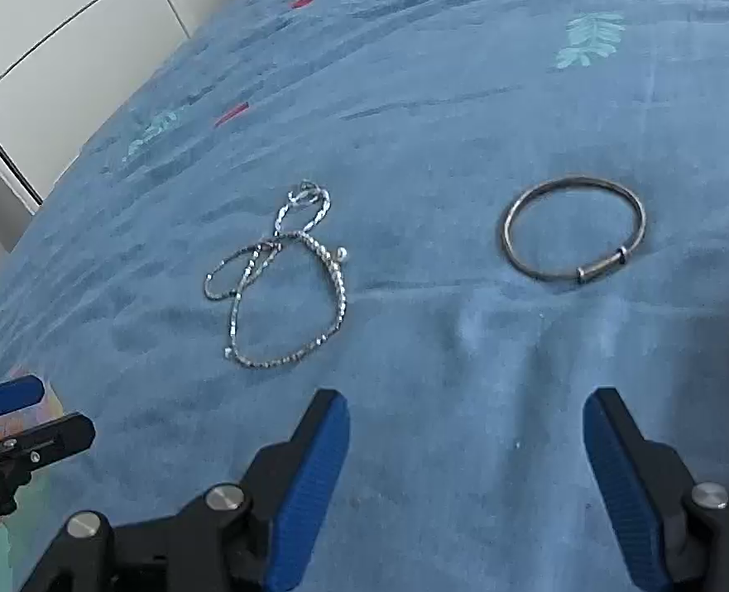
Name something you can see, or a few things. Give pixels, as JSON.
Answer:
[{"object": "thin silver bangle", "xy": [573, 237]}, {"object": "silver beaded necklace", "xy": [282, 278]}]

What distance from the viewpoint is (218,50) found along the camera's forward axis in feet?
2.446

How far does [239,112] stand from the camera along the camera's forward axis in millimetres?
492

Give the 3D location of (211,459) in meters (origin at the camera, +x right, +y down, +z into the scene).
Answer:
(-0.079, 0.081, 0.240)

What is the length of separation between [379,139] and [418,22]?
0.216 metres

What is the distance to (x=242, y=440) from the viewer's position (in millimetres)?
237

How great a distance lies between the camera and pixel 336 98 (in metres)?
0.417

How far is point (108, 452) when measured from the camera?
282 millimetres

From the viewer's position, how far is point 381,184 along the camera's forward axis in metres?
0.307

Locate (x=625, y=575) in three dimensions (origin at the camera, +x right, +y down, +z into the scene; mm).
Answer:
(78, 92, 129)

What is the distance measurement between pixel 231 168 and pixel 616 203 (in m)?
0.312

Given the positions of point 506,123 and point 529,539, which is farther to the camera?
point 506,123

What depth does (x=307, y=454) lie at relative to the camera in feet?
0.316

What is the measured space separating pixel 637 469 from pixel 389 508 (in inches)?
4.81

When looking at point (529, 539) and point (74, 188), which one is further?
point (74, 188)

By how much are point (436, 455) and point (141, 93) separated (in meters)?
0.895

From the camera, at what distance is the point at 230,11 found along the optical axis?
3.189 ft
